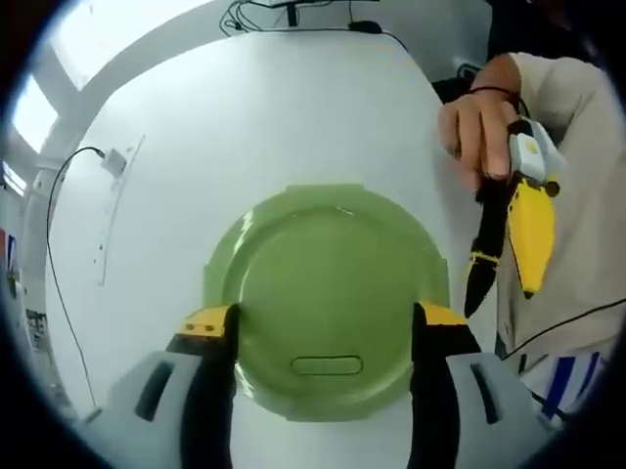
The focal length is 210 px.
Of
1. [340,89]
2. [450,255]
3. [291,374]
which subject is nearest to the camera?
[291,374]

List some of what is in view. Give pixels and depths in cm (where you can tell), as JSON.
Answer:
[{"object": "thin black cable", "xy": [50, 244]}, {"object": "round white worktop", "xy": [245, 117], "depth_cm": 26.1}, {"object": "beige sleeve", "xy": [572, 195]}]

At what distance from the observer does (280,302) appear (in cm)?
11.9

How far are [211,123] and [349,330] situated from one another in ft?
1.065

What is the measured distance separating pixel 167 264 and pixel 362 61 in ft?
1.567

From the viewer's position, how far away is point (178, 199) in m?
0.221

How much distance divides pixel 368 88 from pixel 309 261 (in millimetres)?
302

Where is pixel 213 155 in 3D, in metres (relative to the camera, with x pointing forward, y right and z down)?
(0.240, -0.142, -0.091)

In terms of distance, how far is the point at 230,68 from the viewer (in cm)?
32.2

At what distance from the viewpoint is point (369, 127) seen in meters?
0.249

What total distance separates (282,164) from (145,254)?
21.8cm

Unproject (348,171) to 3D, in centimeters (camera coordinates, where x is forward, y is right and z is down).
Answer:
(22.7, 3.2, -5.9)

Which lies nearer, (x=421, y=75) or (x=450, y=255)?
(x=450, y=255)

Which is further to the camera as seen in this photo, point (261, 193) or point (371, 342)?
point (261, 193)

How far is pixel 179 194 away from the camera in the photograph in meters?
0.223

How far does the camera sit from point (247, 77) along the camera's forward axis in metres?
0.302

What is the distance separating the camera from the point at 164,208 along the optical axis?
217 mm

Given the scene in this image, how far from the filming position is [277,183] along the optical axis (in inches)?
8.80
